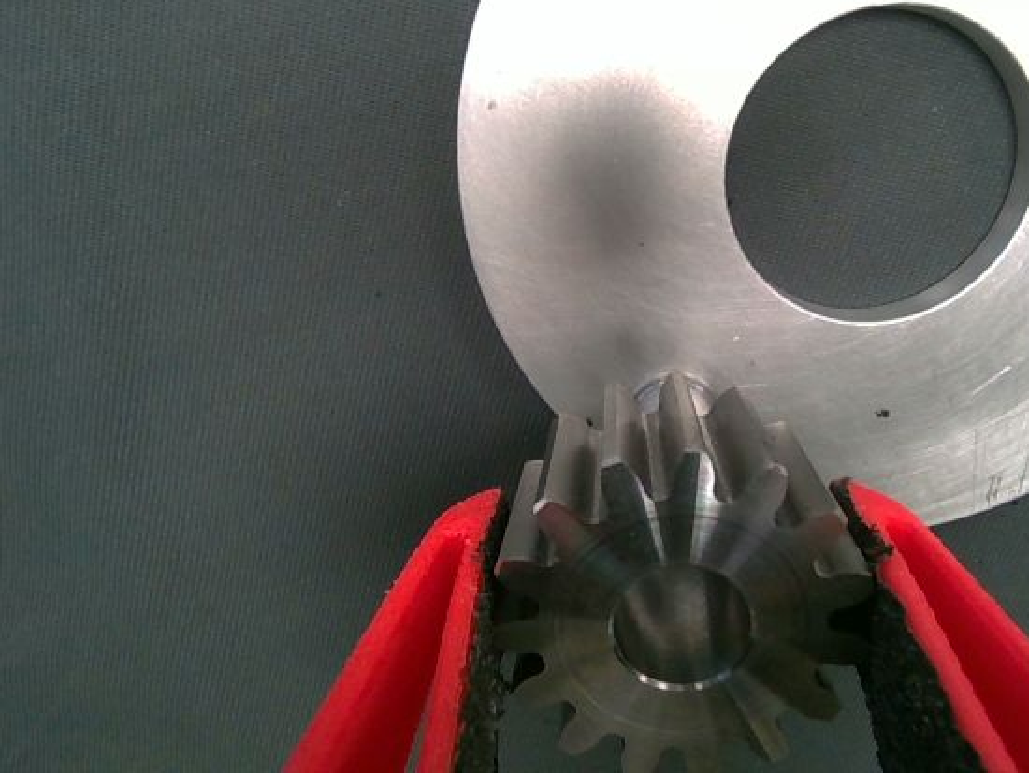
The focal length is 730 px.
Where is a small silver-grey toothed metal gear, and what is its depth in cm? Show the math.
Location: (680, 547)
Edges: (498, 573), (870, 573)
Size in the image = 870 - 498 = 372 px
Physical size ≈ 4.0 cm
Distance from the camera = focal length × physical size / size in the image = 730 × 4.0 / 372 = 7.8 cm
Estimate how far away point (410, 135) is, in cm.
11.5
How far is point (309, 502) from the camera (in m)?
0.137
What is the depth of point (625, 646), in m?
0.081
